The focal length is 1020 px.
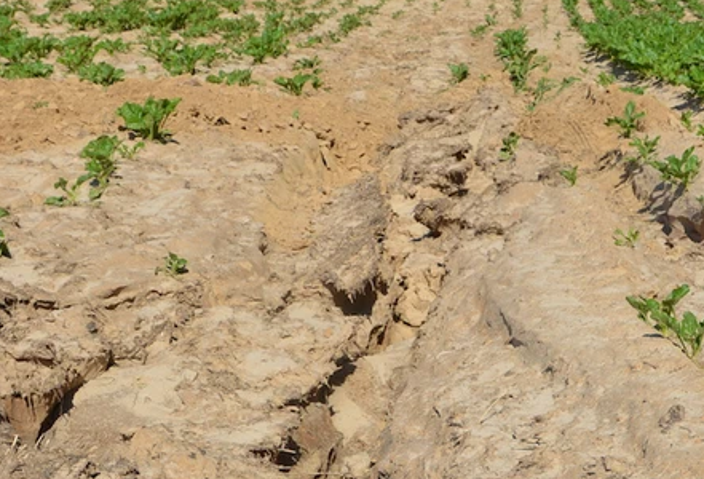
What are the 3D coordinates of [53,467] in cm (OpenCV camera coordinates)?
(-151, 117, 538)

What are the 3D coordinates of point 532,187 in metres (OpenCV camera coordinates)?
(1.51, -0.44, 8.51)

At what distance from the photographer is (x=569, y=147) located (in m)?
9.57

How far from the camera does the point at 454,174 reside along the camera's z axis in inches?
387

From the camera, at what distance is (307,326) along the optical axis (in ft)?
24.0

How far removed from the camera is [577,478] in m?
4.73

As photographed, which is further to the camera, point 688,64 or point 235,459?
point 688,64

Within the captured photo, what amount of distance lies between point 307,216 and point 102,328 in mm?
3054

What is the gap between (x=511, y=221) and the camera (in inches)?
319

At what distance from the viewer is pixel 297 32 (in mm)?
16581

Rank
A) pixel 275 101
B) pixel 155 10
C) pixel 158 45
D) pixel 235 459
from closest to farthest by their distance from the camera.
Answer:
pixel 235 459 → pixel 275 101 → pixel 158 45 → pixel 155 10

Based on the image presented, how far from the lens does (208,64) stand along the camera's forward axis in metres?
13.9

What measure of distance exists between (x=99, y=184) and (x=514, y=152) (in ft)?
12.0

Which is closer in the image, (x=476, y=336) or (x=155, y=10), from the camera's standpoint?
(x=476, y=336)

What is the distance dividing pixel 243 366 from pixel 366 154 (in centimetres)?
488

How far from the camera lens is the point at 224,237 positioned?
8325 millimetres

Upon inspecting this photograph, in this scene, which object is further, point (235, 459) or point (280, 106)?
point (280, 106)

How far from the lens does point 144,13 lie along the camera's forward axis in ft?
56.5

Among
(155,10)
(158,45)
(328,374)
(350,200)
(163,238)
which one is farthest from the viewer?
(155,10)

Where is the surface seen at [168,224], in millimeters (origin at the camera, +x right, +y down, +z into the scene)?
(-1431, -104, 8401)

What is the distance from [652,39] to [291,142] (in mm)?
5344

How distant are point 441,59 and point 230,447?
955 cm

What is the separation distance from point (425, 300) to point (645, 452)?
140 inches
